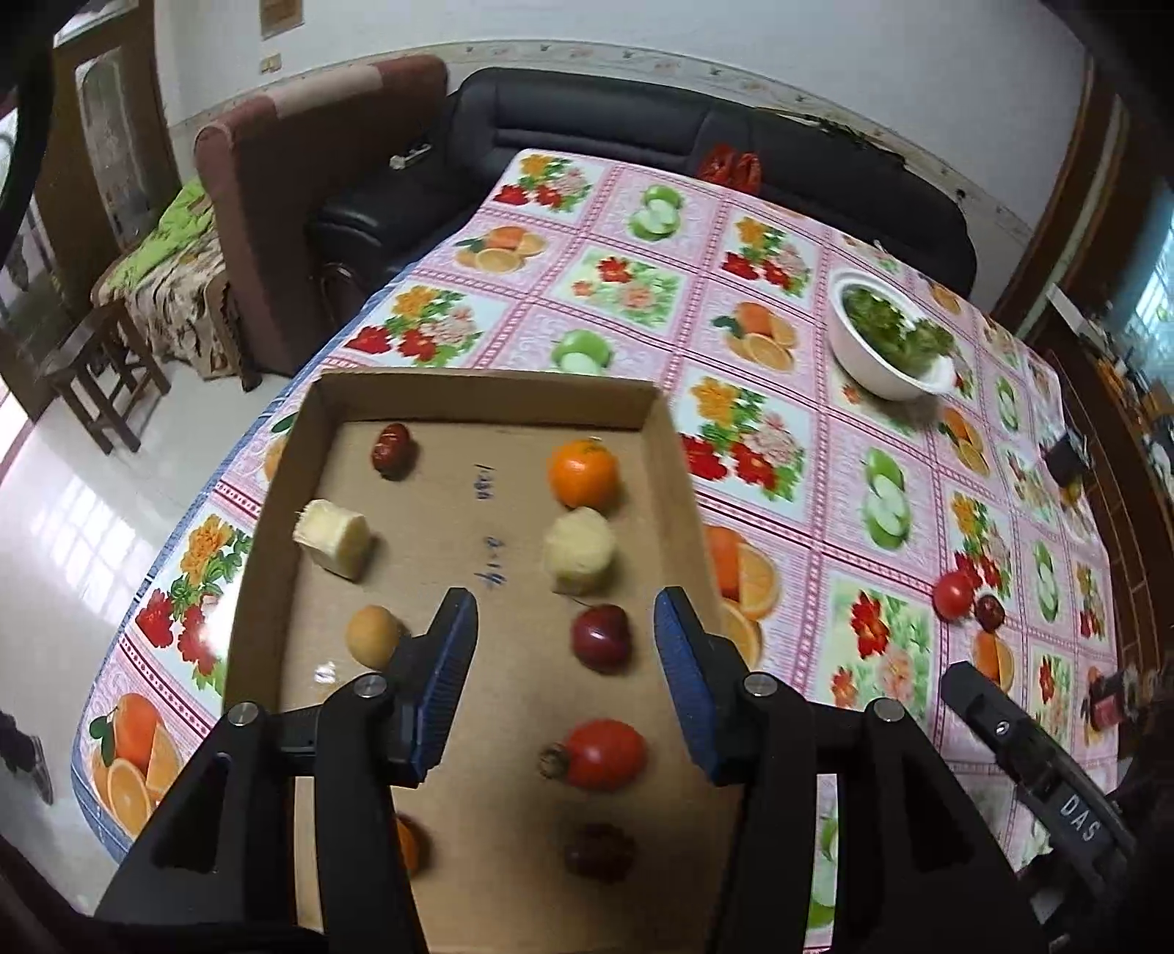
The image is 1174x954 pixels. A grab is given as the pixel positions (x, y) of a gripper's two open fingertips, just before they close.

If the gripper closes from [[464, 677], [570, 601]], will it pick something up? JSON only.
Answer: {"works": false, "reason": "misses"}

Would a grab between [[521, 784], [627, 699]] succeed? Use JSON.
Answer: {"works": true}

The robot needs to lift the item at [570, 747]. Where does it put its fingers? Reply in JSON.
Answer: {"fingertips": [[553, 711], [629, 803]]}

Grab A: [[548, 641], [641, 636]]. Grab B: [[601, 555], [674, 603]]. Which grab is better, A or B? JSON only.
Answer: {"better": "A", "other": "misses"}

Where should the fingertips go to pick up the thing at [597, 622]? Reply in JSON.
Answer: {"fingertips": [[545, 640], [645, 639]]}

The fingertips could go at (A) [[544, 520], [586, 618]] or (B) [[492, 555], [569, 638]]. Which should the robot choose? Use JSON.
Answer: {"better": "A", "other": "slips"}

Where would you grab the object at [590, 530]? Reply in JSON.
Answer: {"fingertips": [[522, 547], [627, 580]]}

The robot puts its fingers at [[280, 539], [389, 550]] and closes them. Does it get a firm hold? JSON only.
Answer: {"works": false, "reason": "blocked"}

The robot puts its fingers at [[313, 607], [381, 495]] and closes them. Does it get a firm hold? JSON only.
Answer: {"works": true}

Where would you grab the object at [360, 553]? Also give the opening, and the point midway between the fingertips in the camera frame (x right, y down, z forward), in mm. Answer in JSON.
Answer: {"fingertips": [[310, 608], [374, 491]], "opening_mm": 71, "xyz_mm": [-111, 33, 205]}

